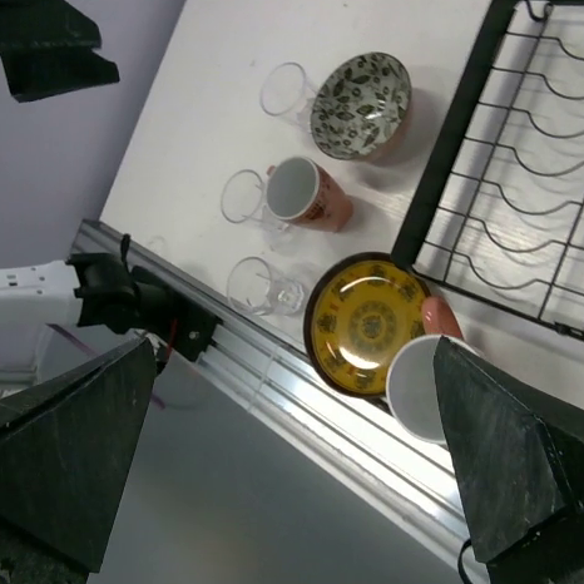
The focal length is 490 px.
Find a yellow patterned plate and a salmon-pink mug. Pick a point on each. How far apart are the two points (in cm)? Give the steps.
Yellow patterned plate: pixel (365, 305), depth ≈ 52.5 cm
Salmon-pink mug: pixel (303, 197), depth ≈ 49.8 cm
Difference across the image ≈ 12.7 cm
Depth difference = 52.5 − 49.8 = 2.7 cm
Total distance = √(difference across the image² + depth difference²) = √(12.7² + 2.7²) = 13.0 cm
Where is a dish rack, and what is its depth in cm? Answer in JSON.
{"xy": [554, 211], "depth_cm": 41.6}
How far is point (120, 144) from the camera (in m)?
0.86
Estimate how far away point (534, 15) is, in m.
0.46
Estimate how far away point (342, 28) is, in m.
0.61
